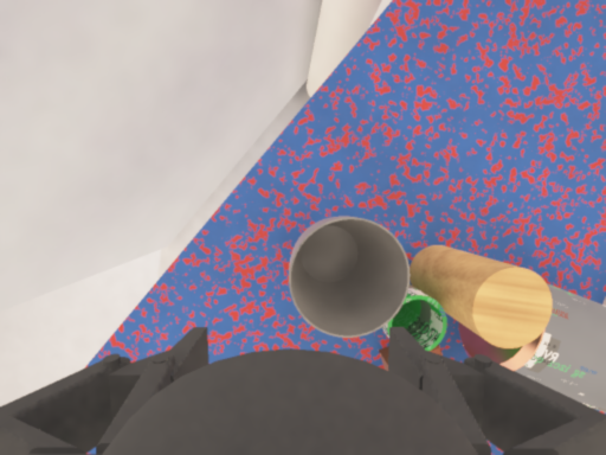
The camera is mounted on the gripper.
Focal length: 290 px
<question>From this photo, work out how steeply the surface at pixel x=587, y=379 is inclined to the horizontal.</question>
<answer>Around 19°</answer>
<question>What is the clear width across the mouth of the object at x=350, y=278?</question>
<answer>Around 65 mm</answer>
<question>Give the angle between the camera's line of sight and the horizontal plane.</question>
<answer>Around 84°</answer>
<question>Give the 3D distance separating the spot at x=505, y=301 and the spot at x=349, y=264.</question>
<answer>Around 107 mm</answer>
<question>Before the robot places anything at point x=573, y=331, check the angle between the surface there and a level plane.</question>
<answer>Around 22°</answer>
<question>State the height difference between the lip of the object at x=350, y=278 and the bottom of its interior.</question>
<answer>Around 75 mm</answer>
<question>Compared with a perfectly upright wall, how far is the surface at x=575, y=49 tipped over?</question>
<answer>Around 90°</answer>
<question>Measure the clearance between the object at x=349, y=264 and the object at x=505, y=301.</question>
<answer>Around 35 mm</answer>
